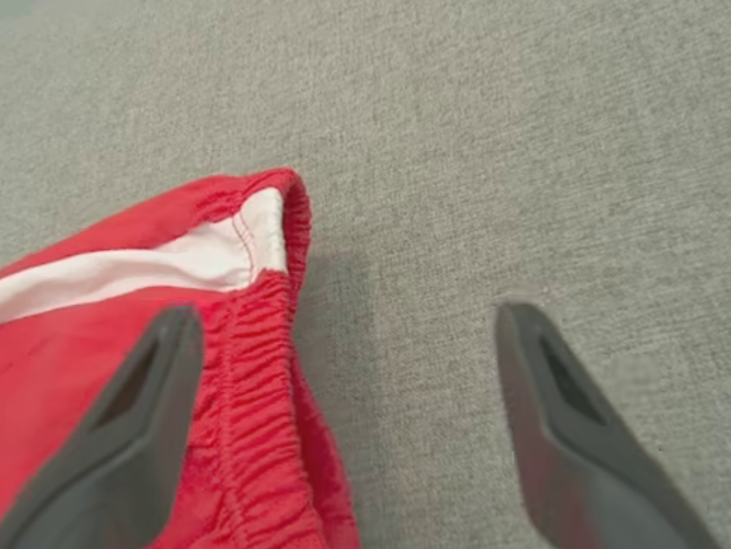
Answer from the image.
Find out if the surface at x=357, y=501 is farther than 40 centimeters from the camera
Reply YES or NO.
Answer: NO
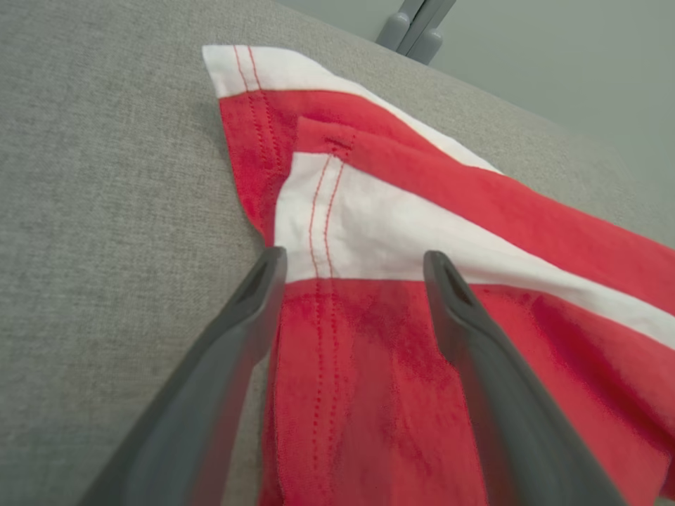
Find out if the surface at x=367, y=93 is farther than 6 centimeters from the camera
Reply YES or NO.
Answer: YES
